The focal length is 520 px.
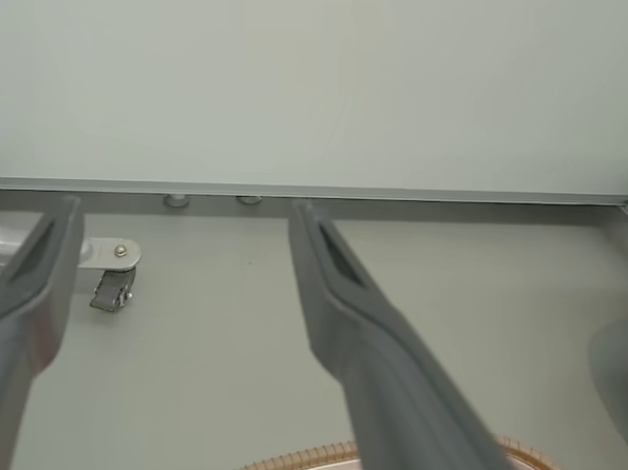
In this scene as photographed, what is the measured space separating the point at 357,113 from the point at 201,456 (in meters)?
0.421

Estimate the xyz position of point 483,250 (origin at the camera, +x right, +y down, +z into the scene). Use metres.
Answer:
(0.234, 0.018, 0.819)

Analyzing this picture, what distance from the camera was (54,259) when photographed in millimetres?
79

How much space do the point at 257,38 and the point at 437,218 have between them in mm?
430

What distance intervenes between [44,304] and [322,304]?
0.045 metres

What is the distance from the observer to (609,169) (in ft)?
2.661

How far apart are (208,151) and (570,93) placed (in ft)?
1.442

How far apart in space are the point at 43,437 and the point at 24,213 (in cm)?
32.2

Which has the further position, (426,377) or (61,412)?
(61,412)

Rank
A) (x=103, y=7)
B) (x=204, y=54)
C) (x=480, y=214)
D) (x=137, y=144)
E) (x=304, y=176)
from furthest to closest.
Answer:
1. (x=480, y=214)
2. (x=304, y=176)
3. (x=137, y=144)
4. (x=204, y=54)
5. (x=103, y=7)

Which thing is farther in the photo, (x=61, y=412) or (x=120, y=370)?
(x=120, y=370)

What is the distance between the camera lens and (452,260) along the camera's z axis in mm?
791

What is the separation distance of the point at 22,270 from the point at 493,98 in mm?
674

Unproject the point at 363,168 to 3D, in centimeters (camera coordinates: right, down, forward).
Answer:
(6.4, -9.0, 71.0)

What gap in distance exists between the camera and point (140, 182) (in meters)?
0.644

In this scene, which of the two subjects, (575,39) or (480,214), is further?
(480,214)

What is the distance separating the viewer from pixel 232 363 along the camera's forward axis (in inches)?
23.18

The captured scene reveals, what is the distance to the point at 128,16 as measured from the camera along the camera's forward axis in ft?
1.596

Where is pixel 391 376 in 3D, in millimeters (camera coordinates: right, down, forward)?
(10, 19, 76)

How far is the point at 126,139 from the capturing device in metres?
0.591

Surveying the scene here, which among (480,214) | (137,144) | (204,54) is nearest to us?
(204,54)

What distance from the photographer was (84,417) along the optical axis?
0.499 meters

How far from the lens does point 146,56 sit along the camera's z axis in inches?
20.56
